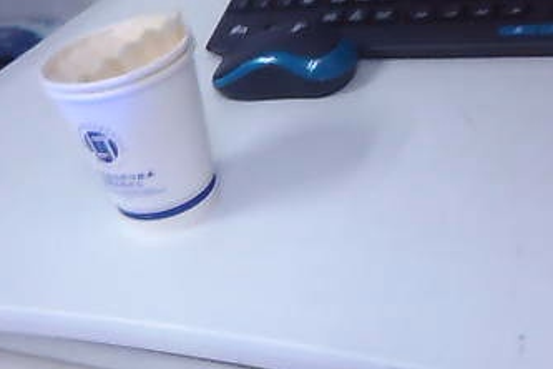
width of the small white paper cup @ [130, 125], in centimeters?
Roughly 6 centimeters
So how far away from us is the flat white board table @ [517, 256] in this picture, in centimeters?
Roughly 32 centimeters
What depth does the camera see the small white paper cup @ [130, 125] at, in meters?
Roughly 0.35 meters
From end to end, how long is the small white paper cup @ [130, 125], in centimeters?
Roughly 10 centimeters
